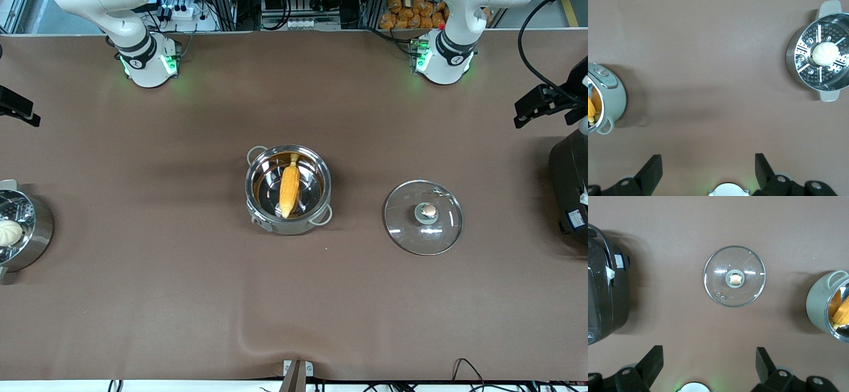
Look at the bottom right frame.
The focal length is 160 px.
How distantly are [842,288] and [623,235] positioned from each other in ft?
2.763

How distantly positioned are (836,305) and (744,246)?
410mm

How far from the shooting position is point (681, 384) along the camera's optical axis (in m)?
0.722

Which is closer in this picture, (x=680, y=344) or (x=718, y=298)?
(x=718, y=298)

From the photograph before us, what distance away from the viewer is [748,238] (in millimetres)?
593

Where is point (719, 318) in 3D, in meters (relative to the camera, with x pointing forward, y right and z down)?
(0.657, -0.001, 0.095)

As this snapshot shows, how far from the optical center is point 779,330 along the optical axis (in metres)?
0.664

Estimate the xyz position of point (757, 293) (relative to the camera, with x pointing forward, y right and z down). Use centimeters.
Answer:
(63.2, 15.2, -0.8)

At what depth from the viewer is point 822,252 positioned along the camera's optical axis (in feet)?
1.965

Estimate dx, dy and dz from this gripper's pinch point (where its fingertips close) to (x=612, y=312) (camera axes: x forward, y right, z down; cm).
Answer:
(34.3, -33.5, -0.7)

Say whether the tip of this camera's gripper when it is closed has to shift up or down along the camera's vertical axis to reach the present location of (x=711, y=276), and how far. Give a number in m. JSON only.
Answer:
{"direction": "up", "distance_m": 0.139}

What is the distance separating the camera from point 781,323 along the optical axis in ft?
2.154

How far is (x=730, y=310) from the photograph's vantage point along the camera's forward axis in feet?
2.130

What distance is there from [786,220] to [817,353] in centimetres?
56.9

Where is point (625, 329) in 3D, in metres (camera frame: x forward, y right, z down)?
(0.672, -0.405, 0.144)

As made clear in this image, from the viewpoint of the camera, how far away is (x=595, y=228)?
18.59 inches

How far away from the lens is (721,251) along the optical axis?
60.3cm

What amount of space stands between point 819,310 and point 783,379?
1.728ft

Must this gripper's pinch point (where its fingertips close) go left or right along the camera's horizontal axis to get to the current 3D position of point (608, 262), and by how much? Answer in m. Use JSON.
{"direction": "left", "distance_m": 0.328}

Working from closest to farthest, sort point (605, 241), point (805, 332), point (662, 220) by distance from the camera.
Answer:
point (605, 241) < point (662, 220) < point (805, 332)

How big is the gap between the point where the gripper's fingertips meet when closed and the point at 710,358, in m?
0.572

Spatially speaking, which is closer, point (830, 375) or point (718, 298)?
point (718, 298)

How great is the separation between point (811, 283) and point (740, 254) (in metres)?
0.305

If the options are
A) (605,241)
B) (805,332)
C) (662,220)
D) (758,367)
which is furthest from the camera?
(805,332)

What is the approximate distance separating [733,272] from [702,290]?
14.7cm

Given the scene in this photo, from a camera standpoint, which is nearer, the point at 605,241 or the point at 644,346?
the point at 605,241

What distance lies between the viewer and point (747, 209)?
574 millimetres
